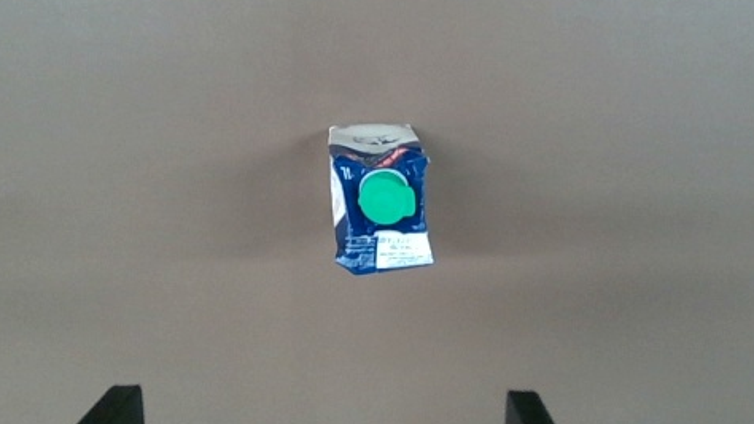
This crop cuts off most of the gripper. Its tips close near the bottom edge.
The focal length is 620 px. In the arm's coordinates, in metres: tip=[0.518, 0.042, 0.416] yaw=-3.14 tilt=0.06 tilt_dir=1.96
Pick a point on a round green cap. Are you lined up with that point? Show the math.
Round green cap: at (387, 202)
Where the gripper would land: (343, 216)
Error right in the picture ≈ 0.027 m
Error up in the picture ≈ 0.009 m
Picture right, in the arm's axes = (cos(yaw), sin(yaw)) = (cos(-3.14), sin(-3.14)) = (-1.000, -0.002)
Picture up, in the arm's axes = (-sin(yaw), cos(yaw)) = (0.002, -1.000)
Move = error right × picture right + error up × picture up = 0.027 × (-1.000, -0.002) + 0.009 × (0.002, -1.000) = (-0.027, -0.009) m
New position = tip + move = (0.518, 0.042) + (-0.027, -0.009) = (0.491, 0.033) m
Length of the move = √((-0.027)² + (-0.009)²) = 0.028 m
Lined up (within 0.02 m)? 0.028 ≥ 0.02, so no
